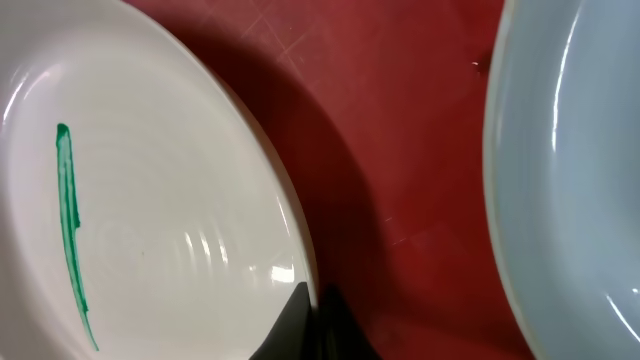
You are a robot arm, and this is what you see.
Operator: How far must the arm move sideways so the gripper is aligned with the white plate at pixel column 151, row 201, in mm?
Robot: Just about 60 millimetres left.
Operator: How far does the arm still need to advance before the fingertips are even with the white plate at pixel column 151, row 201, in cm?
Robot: The white plate at pixel column 151, row 201 is 3.0 centimetres ahead.
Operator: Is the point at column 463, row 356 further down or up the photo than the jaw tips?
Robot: In the photo, the point at column 463, row 356 appears further down.
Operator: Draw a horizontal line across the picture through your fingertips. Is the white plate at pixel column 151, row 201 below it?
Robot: No.
